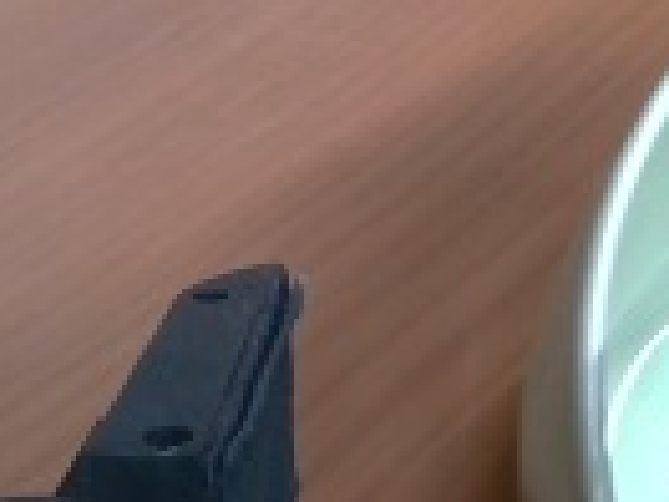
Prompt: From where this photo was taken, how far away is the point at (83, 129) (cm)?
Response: 16.3 cm

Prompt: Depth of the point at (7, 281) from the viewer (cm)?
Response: 15.4 cm

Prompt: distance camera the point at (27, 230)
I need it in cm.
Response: 15.7 cm

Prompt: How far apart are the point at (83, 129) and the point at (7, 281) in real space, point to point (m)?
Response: 0.025 m

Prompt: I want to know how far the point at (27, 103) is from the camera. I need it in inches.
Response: 6.4 in

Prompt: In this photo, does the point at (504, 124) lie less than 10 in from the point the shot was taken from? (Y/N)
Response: Y

